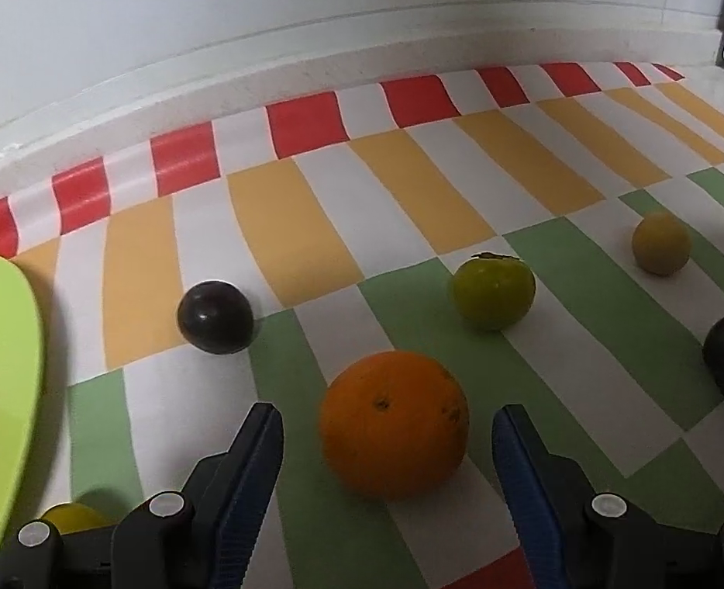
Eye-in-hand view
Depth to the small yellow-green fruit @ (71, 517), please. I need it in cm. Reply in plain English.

The small yellow-green fruit @ (71, 517) appears at a camera distance of 11 cm.

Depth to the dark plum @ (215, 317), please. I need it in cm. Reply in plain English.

The dark plum @ (215, 317) appears at a camera distance of 16 cm.

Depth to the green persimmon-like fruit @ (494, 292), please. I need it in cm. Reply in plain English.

The green persimmon-like fruit @ (494, 292) appears at a camera distance of 16 cm.

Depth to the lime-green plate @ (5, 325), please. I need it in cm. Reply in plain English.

The lime-green plate @ (5, 325) appears at a camera distance of 16 cm.

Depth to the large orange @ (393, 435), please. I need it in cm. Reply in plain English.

The large orange @ (393, 435) appears at a camera distance of 11 cm.

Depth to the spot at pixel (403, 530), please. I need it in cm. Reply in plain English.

The spot at pixel (403, 530) appears at a camera distance of 12 cm.

